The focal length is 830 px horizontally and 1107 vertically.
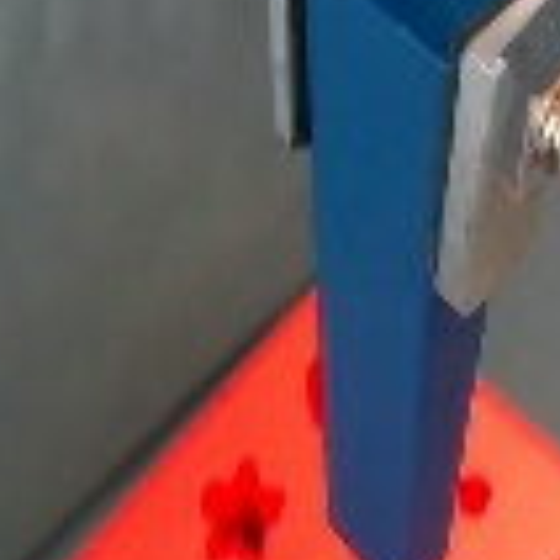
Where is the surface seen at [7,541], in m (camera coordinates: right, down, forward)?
(-0.135, 0.098, 0.418)

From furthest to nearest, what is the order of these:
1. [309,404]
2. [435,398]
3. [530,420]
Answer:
[530,420], [309,404], [435,398]

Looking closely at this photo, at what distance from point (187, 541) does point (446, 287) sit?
256 mm

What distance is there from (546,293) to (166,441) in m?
0.23

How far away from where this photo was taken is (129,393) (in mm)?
446

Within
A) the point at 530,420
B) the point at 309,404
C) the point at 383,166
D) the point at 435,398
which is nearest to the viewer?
the point at 383,166

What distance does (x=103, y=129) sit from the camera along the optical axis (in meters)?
0.44

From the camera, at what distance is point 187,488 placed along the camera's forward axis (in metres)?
0.38

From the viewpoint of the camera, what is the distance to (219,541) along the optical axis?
38.7 centimetres

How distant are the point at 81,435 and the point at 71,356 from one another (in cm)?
3.1

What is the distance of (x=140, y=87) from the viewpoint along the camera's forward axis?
0.45m

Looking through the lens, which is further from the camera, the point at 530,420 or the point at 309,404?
the point at 530,420

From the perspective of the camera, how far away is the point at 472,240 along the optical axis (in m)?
0.13

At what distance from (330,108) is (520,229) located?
0.118 ft

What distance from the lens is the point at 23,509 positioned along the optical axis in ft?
1.38

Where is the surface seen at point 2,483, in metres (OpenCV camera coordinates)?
(-0.137, 0.076, 0.417)

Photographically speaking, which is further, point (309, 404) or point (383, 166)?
point (309, 404)

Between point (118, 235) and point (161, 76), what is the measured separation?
0.07 metres

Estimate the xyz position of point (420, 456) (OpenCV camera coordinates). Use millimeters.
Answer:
(31, 30, 181)

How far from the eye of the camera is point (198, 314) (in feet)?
1.52

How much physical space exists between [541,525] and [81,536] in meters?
0.23

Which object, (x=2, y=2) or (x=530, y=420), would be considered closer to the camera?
(x=2, y=2)

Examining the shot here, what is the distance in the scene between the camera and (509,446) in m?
0.38
